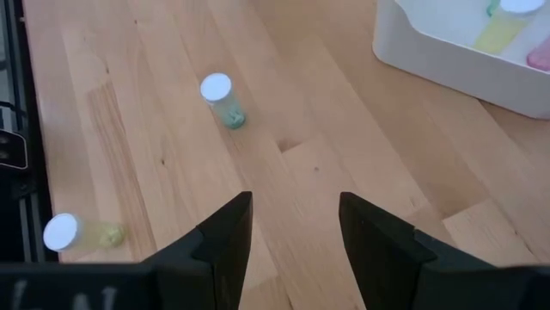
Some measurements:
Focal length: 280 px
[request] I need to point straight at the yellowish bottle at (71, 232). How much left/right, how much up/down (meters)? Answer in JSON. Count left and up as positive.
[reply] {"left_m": 0.161, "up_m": -0.070}
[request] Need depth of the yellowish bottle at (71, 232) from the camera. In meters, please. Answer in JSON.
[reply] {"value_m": 0.205}
